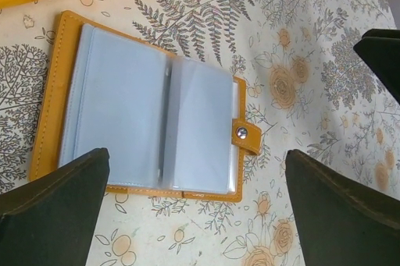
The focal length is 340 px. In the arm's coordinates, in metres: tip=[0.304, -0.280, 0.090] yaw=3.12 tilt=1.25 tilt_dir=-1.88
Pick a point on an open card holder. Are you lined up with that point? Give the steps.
Open card holder: pixel (119, 117)
Going straight down, the gripper lands at: (121, 167)
Error right in the image ≈ -0.002 m
Error up in the image ≈ 0.032 m
Image right, in the arm's axes = (cos(yaw), sin(yaw)) = (cos(3.12), sin(3.12)) = (-1.000, 0.022)
Image up, in the arm's axes = (-sin(yaw), cos(yaw)) = (-0.022, -1.000)
Move = error right * image right + error up * image up = -0.002 * (-1.000, 0.022) + 0.032 * (-0.022, -1.000) = (0.001, -0.032) m
Target = tip + move = (0.304, -0.280) + (0.001, -0.032) = (0.305, -0.312) m
Length of the move = sqrt(0.001^2 + (-0.032)^2) = 0.032 m
Lined up (within 0.02 m)? 0.032 >= 0.02, so no
